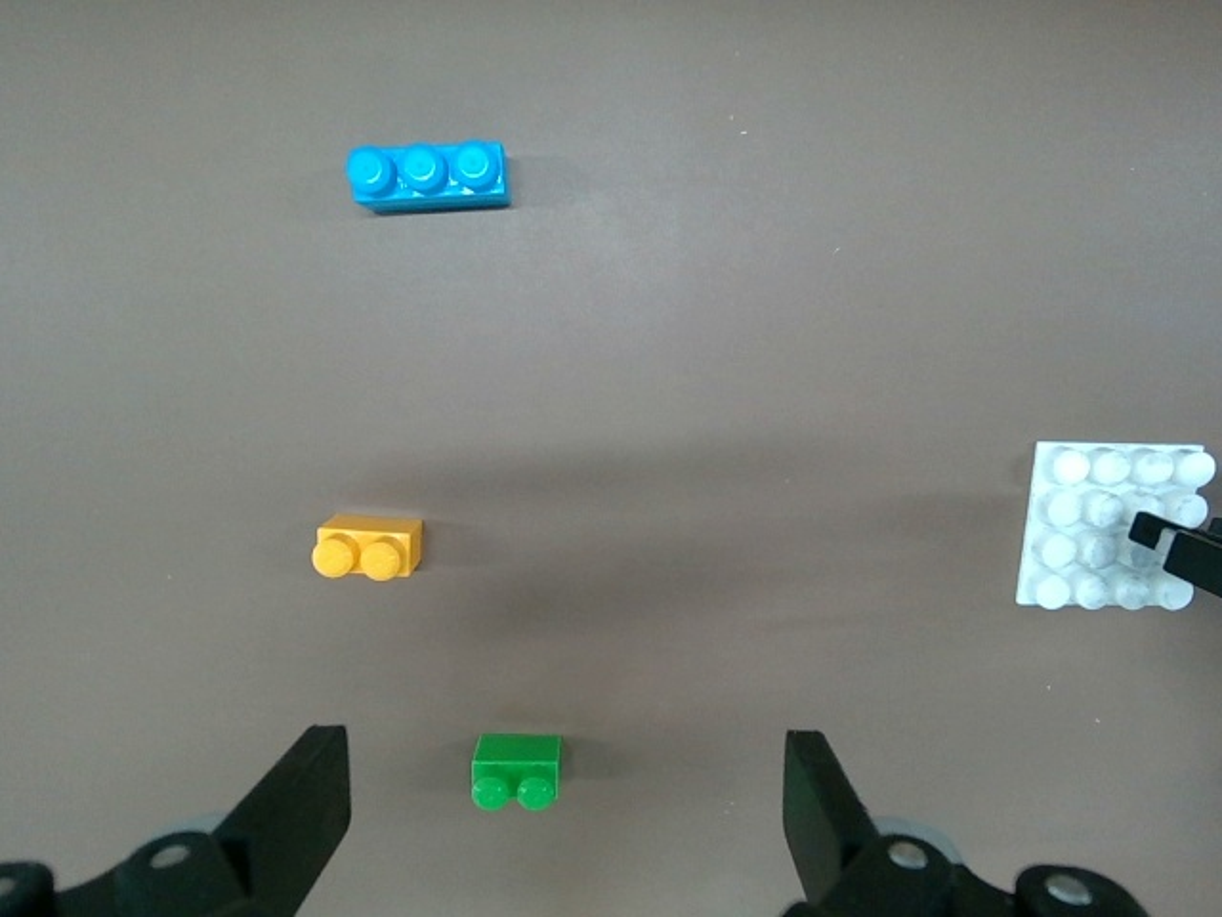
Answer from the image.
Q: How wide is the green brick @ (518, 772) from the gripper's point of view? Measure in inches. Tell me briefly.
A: The breadth of the green brick @ (518, 772) is about 2.5 in.
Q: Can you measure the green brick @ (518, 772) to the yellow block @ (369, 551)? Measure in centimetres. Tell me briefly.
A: distance from the green brick @ (518, 772) to the yellow block @ (369, 551) is roughly 19.6 cm
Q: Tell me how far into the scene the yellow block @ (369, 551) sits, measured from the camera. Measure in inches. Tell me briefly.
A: The estimated depth of the yellow block @ (369, 551) from the camera is 19.1 in.
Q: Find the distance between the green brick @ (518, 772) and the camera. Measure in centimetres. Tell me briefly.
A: The camera is separated from the green brick @ (518, 772) by 53.4 cm.
